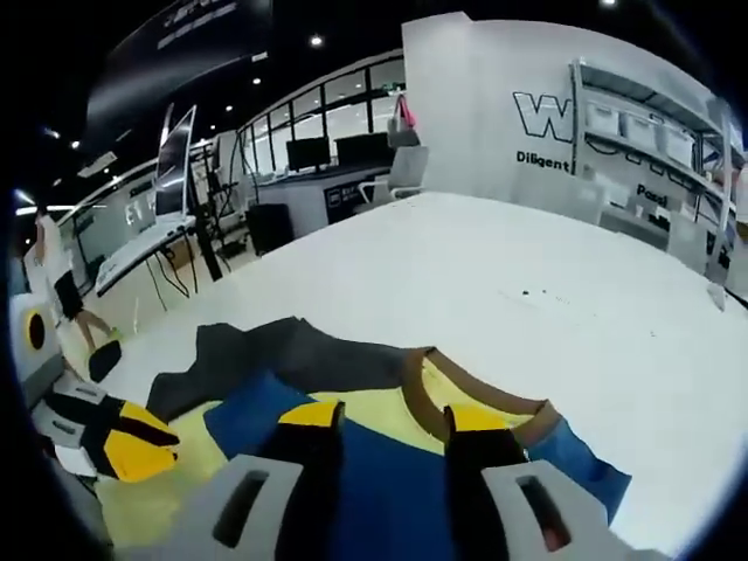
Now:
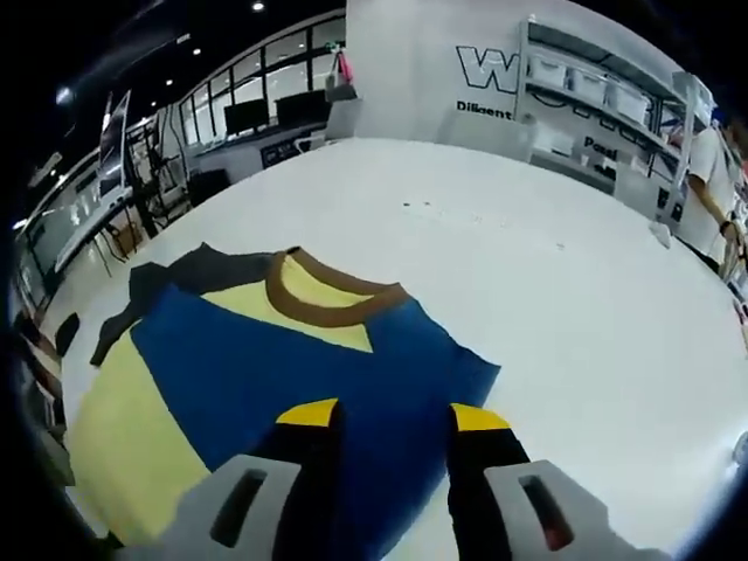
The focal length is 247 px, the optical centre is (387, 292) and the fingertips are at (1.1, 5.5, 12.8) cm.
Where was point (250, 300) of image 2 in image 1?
[386, 413]
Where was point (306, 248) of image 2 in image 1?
[442, 350]
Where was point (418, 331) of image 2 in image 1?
[570, 453]
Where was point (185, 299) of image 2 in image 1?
[290, 397]
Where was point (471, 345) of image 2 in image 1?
[605, 458]
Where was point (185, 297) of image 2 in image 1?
[287, 393]
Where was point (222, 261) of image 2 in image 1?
[330, 347]
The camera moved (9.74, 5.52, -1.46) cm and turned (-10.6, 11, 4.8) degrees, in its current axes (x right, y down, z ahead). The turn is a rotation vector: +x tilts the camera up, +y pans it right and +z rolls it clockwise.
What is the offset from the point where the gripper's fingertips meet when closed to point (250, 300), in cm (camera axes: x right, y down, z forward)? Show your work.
In image 1: (386, 413)
Lens distortion: too large to triangulate
Depth by eye ~ 20.0 cm
Right of the camera ~ -12.4 cm
Down from the camera ~ 0.8 cm
Offset = (right, down, depth) - fingertips = (-12.4, 0.8, 20.0) - (1.1, 5.5, 12.8) = (-13.5, -4.7, 7.2) cm
Between the fingers? no
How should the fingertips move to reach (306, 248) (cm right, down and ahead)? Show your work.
In image 1: (442, 350)
Lens distortion: small
Corrected for the turn = (442, 350) rotated by (10.6, -11, -4.8) degrees = (395, 300)
Parallax in x = 395 - 306 = 89 px
Pixels from centre = 395 - 387 = 8 px
Depth = (focal length * move right - pixels from centre * move ahead) / parallax = (247 * 9.74 - 8 * (-1.46)) / 89 = (2405.78 - (-11.68)) / 89 = 2417.46 / 89 = 27.2 cm
Right of the camera ~ -9.3 cm
Down from the camera ~ -5.1 cm
Offset = (right, down, depth) - fingertips = (-9.3, -5.1, 27.2) - (1.1, 5.5, 12.8) = (-10.4, -10.6, 14.4) cm
Between the fingers? no
